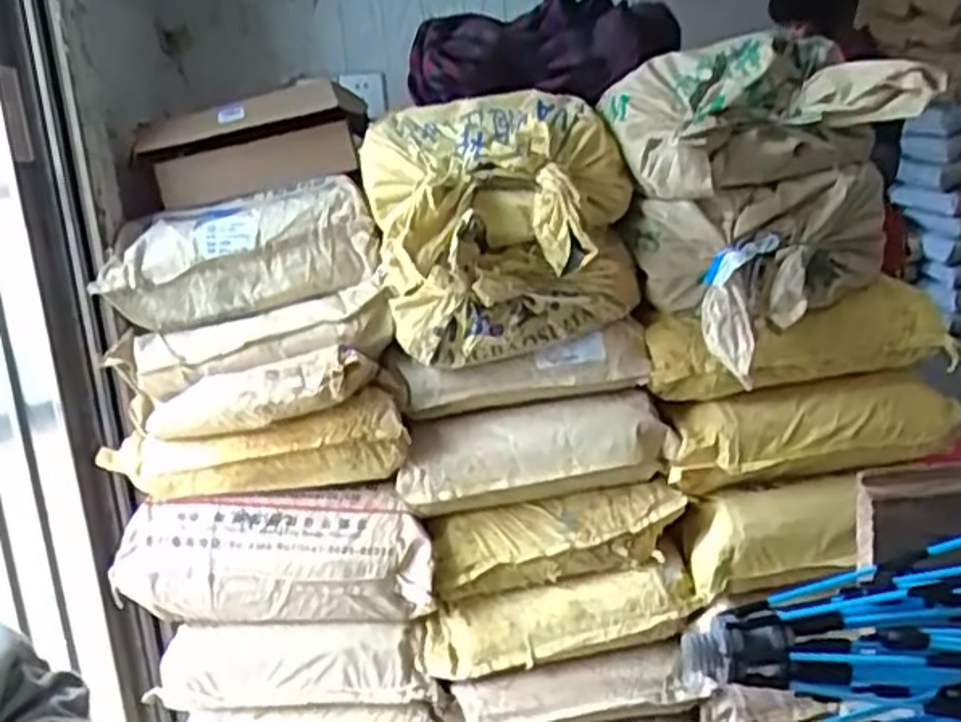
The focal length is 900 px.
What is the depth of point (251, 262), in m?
1.286
